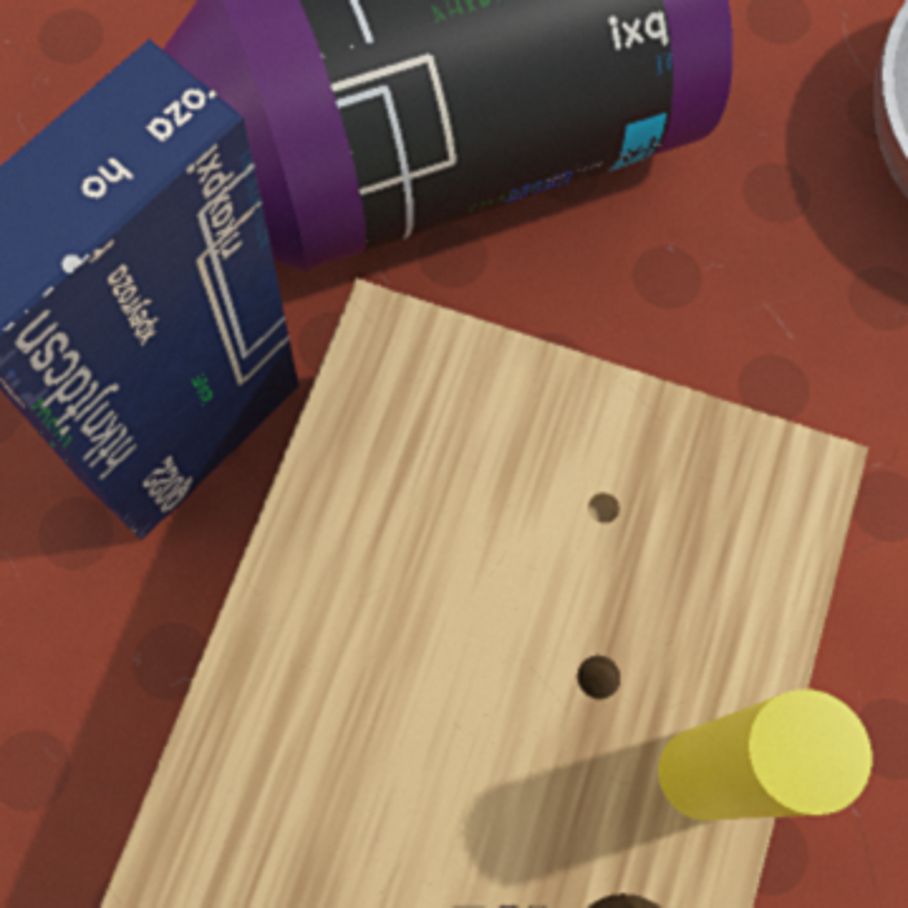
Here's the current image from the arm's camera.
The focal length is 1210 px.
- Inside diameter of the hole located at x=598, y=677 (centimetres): 0.8 centimeters
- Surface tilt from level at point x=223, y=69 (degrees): 36°
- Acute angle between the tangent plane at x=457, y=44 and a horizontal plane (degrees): 25°
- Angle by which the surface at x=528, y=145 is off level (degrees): 70°
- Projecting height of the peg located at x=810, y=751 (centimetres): 6.0 centimeters
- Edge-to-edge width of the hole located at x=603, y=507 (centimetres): 0.6 centimeters
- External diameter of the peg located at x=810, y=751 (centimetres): 1.7 centimeters
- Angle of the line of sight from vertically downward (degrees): 18°
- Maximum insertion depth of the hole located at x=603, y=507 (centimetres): 0.6 centimeters
